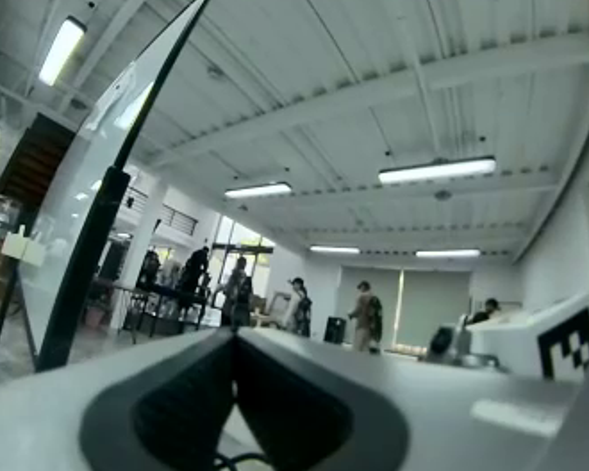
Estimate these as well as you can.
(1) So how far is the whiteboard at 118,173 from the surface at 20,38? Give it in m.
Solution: 3.32
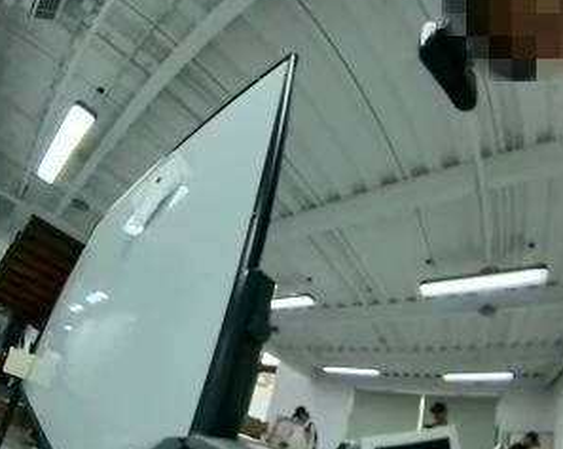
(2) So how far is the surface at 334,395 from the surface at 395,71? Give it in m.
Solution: 5.44
